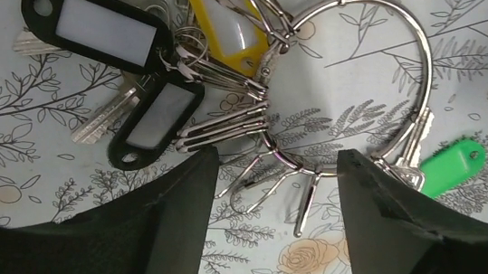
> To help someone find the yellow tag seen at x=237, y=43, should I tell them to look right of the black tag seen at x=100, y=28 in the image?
yes
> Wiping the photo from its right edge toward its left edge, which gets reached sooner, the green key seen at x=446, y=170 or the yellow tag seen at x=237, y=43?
the green key
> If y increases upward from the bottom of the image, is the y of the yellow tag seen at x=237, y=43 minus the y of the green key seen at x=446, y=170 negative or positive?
positive
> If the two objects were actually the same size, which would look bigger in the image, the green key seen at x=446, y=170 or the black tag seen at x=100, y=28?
the black tag
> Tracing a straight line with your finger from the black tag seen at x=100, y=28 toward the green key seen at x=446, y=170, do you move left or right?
right
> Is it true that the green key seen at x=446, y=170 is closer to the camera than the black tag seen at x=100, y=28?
no
